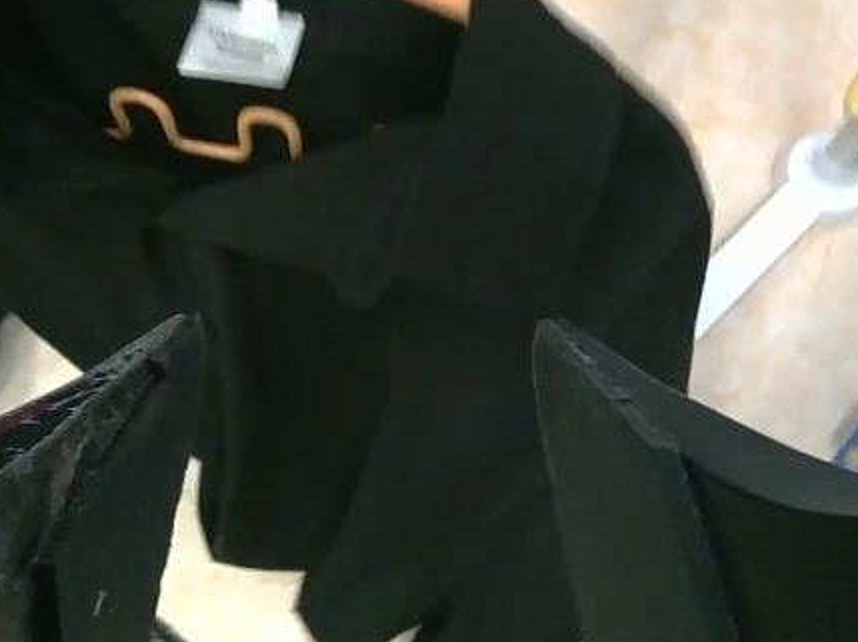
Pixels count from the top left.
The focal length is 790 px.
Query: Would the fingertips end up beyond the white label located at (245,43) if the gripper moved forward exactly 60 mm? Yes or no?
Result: No
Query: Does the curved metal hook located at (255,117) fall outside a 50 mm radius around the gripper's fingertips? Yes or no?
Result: Yes
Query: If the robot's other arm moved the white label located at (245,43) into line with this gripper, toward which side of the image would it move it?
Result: Right
